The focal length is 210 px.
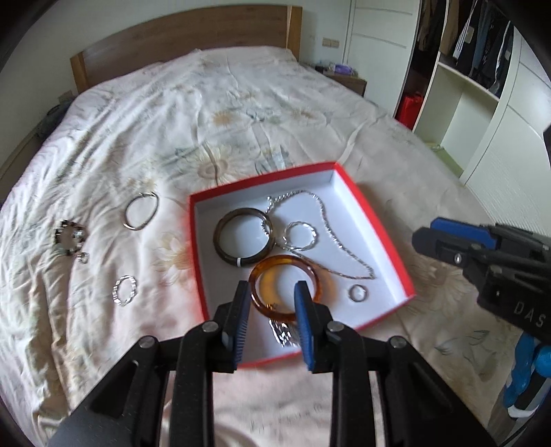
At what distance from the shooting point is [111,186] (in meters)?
0.300

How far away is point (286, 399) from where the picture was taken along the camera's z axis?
15.5cm

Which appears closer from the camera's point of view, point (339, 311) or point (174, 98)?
point (339, 311)

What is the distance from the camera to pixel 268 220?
0.263 m

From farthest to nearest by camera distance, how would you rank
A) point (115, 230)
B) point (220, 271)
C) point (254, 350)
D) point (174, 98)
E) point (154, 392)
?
point (174, 98), point (115, 230), point (220, 271), point (254, 350), point (154, 392)

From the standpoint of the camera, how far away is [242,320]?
0.298 feet

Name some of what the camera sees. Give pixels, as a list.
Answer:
- dark beaded bracelet [69,237]
- twisted silver bracelet [300,236]
- dark bangle [224,251]
- thin silver bangle [141,210]
- amber bangle [262,275]
- small silver bracelet [125,291]

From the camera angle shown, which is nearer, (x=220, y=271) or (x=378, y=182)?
(x=220, y=271)

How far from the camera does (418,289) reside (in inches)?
8.70

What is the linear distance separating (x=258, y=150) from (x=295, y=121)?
15.4 centimetres

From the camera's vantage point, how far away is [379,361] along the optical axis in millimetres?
63

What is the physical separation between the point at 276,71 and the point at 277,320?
1078mm

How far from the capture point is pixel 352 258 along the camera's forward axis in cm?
24.2

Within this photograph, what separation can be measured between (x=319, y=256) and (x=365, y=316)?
8.9cm

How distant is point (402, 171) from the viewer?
0.336m

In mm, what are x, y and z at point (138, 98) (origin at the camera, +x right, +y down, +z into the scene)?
(-554, -553, 613)

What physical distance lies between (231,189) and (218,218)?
4.2cm

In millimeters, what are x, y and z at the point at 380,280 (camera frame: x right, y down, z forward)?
(127, 59, 224)
